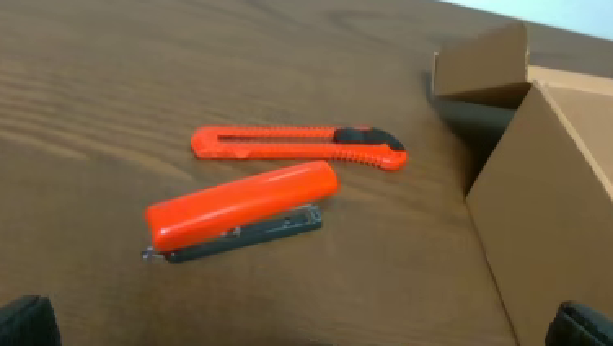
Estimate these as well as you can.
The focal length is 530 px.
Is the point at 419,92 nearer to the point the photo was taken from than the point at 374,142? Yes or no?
No.
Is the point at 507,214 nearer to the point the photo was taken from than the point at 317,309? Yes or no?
No.
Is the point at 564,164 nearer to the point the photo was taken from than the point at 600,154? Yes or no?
Yes.
